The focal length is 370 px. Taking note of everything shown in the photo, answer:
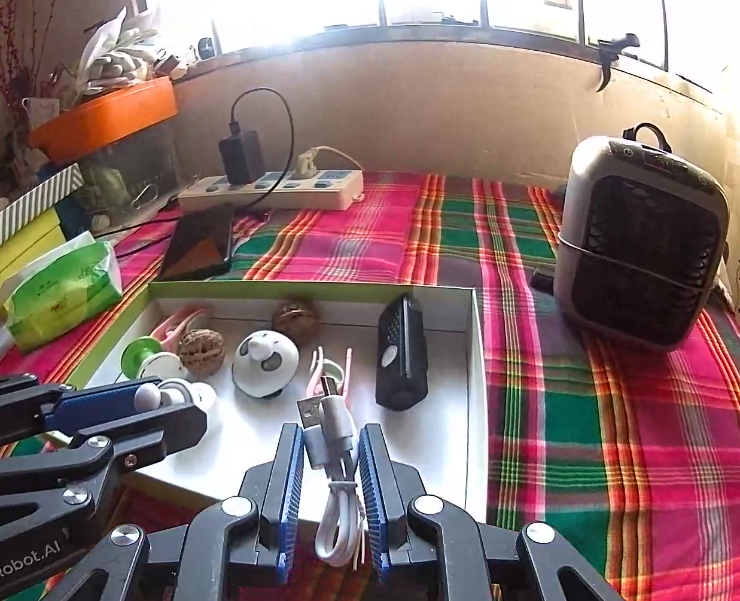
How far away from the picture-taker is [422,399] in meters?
0.181

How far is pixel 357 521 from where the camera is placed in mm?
98

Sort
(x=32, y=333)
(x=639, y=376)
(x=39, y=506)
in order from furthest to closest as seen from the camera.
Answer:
(x=32, y=333) → (x=639, y=376) → (x=39, y=506)

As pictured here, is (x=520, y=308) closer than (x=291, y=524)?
No

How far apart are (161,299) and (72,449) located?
203 millimetres

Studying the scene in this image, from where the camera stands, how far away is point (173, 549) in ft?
0.187

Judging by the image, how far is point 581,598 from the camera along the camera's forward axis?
0.045m

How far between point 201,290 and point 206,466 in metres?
0.130

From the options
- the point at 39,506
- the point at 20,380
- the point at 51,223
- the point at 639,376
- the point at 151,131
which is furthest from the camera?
the point at 151,131

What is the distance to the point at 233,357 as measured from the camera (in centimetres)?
22.8

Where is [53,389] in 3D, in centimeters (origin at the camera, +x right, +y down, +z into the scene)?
(-13.0, 3.3, 10.7)

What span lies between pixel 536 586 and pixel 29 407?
0.571 ft

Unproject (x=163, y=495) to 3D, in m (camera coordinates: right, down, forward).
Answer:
(-0.097, 0.091, 0.136)

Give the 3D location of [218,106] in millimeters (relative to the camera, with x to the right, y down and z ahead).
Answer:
(-244, -339, 527)

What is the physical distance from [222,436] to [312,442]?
3.85 inches

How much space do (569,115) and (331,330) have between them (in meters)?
0.447

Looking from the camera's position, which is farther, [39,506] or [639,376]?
[639,376]

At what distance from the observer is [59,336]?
26.1cm

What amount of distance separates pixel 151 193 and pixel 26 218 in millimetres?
246

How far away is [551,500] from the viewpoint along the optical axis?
0.466 ft

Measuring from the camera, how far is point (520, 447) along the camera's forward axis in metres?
0.169

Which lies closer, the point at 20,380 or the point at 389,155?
the point at 20,380

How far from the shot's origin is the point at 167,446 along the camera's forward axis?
0.367ft
